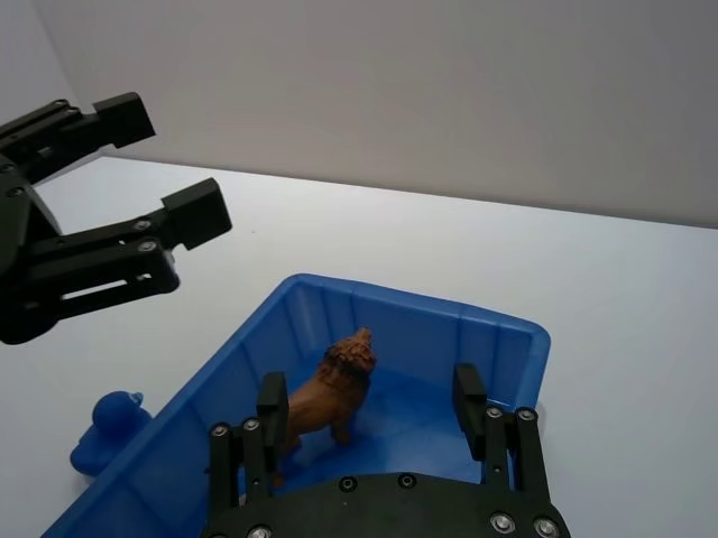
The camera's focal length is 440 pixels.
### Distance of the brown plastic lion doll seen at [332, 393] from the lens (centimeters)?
25 centimeters.

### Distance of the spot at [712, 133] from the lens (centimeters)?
39 centimeters.

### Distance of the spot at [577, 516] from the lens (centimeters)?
23 centimeters.

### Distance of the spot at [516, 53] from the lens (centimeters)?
42 centimeters.

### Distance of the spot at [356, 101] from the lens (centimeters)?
52 centimeters.

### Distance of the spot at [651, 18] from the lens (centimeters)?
36 centimeters.

